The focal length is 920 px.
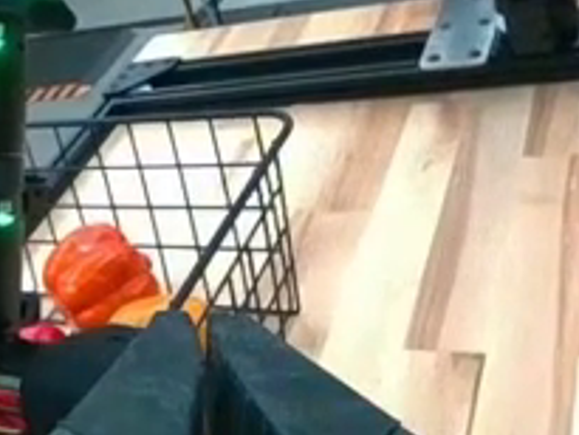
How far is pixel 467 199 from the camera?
615 mm

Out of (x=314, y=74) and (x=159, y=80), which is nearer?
(x=314, y=74)

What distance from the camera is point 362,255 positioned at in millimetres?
593

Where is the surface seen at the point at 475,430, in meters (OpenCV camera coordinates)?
(0.086, 0.101, 0.463)

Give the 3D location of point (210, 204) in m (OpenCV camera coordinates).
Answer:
(-0.060, -0.010, 0.684)

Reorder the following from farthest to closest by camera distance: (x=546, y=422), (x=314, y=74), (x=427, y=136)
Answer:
1. (x=314, y=74)
2. (x=427, y=136)
3. (x=546, y=422)

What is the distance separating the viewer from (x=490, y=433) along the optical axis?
46.0cm

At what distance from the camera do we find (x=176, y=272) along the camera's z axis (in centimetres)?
62.2

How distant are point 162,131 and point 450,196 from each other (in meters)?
0.28

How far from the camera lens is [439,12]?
0.78 m

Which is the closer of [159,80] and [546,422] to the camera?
[546,422]

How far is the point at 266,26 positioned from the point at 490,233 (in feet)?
1.38

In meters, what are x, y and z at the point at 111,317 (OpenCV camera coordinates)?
(-0.099, 0.055, 0.500)

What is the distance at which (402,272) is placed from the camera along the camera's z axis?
1.874 feet

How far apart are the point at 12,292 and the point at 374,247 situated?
32.9cm

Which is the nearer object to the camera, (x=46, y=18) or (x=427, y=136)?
(x=46, y=18)

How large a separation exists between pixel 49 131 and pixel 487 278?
44.2 centimetres

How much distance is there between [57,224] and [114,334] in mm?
446

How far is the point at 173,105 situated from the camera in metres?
0.81

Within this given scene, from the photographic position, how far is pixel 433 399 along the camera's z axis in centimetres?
48.4

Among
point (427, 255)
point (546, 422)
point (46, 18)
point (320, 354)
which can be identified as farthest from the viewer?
point (427, 255)

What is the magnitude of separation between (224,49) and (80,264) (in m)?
0.43

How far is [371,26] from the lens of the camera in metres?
0.85
